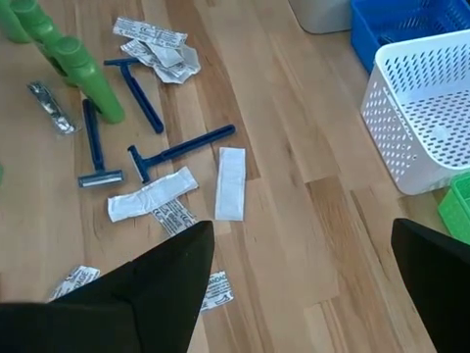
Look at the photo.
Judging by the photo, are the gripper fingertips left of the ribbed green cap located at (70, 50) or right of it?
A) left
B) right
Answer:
B
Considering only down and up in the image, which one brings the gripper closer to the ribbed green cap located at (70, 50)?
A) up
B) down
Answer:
A
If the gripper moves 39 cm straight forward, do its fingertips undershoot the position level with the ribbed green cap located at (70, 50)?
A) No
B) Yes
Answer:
A
